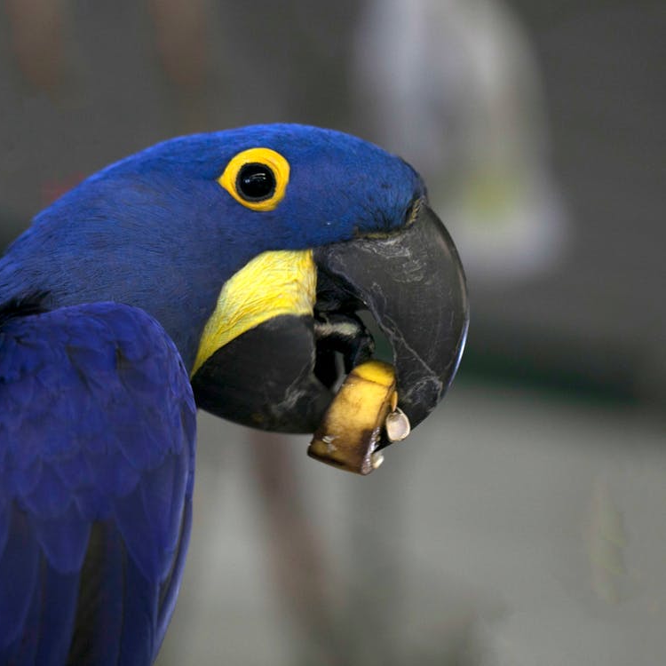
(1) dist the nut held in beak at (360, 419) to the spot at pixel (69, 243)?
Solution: 11.5 centimeters
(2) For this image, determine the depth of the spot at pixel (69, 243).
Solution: 50.2 centimeters
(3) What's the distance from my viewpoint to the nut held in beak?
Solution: 47.4 centimeters
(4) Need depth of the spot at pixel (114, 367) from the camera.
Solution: 45.2 centimeters
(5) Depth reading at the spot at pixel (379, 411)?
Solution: 47.3 centimeters
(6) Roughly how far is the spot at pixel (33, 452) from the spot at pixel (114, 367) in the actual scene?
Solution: 3.7 centimeters
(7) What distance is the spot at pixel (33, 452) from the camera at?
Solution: 43.6 centimeters
